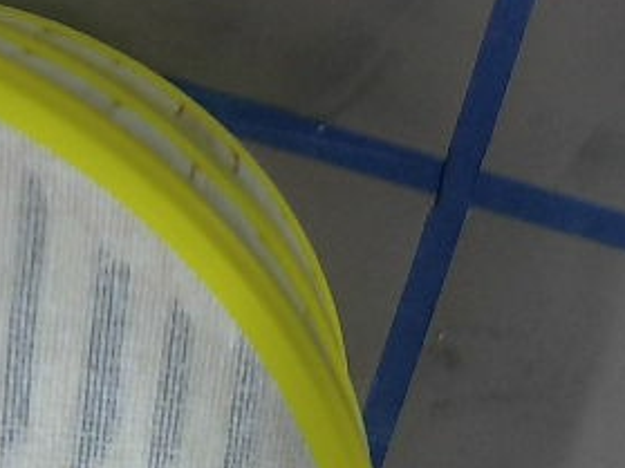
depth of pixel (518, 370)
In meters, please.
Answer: Approximately 0.29 meters
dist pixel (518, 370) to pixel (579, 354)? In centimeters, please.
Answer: Approximately 2 centimeters
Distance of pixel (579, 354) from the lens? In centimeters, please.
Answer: Approximately 29 centimeters
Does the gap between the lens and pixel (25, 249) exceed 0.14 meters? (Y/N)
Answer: Y
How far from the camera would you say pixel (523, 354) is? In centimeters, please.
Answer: Approximately 29 centimeters
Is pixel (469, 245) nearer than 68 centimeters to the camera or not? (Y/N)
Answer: Y
